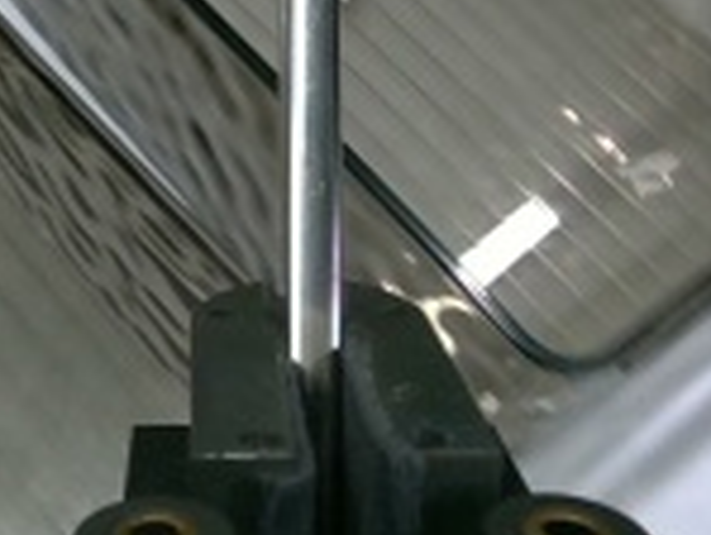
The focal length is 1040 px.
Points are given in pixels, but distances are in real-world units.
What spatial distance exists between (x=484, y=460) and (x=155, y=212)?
4.24 inches

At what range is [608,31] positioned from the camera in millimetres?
303

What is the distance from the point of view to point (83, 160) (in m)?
0.190

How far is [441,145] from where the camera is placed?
27.6 cm

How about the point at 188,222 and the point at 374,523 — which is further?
the point at 188,222

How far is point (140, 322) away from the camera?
0.732 feet

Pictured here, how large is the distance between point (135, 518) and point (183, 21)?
0.476 feet

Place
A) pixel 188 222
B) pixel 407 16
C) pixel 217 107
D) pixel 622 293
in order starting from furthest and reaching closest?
pixel 407 16 → pixel 622 293 → pixel 217 107 → pixel 188 222

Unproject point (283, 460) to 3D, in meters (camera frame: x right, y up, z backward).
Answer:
(-0.006, -0.015, -0.079)

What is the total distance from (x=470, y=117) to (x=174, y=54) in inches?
3.77

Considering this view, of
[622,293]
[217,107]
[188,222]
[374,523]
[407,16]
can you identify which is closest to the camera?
[374,523]

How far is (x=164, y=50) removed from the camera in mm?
215

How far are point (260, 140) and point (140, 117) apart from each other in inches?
2.36

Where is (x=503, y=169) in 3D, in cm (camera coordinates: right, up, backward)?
(3.7, 2.5, -27.6)

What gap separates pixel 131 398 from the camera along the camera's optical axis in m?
0.230

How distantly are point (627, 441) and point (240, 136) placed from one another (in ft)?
0.372

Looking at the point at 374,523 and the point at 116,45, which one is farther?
the point at 116,45

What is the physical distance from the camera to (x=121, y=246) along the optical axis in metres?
0.200

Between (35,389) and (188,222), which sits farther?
(35,389)

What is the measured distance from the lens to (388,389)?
3.43 inches

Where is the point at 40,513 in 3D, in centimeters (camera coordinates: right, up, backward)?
(-6.8, -5.3, -21.4)

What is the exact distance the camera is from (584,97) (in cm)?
29.1

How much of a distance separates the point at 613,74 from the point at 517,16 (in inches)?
1.22
